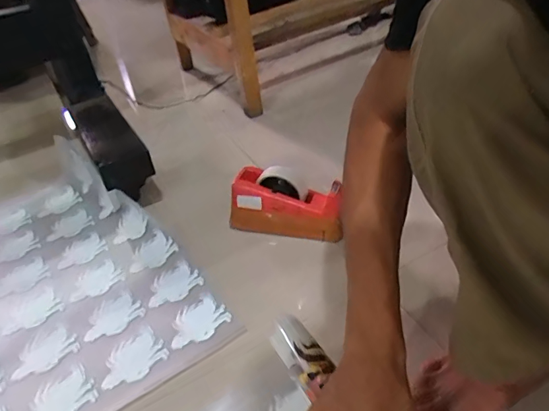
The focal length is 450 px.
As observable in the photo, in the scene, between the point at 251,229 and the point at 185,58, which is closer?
the point at 251,229

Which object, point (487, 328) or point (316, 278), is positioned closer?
point (487, 328)

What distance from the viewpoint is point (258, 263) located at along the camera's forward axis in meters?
0.74

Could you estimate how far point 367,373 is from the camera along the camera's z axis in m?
0.40

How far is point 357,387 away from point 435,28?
0.30m

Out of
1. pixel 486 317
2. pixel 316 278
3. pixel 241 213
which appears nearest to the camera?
pixel 486 317

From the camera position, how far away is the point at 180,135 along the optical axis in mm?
1048

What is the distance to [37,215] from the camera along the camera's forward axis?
0.94 metres

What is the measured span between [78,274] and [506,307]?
665mm

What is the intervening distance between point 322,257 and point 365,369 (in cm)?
33.8

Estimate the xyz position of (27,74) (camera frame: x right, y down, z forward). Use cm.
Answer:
(-90.9, -48.5, 166.8)

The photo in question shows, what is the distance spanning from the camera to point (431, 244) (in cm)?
72.9

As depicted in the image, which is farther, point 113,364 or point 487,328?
point 113,364

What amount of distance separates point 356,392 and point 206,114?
929mm

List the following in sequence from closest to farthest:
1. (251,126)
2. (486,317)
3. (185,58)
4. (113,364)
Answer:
(486,317) → (113,364) → (251,126) → (185,58)

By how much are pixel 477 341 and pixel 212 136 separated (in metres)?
0.83

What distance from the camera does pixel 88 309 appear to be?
0.71m

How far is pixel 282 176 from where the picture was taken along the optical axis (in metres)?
0.76

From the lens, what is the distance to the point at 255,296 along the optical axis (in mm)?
686

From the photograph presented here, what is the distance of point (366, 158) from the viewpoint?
0.44 meters

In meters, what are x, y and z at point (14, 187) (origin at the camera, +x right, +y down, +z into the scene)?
(-0.637, -0.044, 1.110)

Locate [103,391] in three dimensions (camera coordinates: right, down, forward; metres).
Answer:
(-0.223, 0.244, 0.590)

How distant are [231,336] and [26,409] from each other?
0.27 m
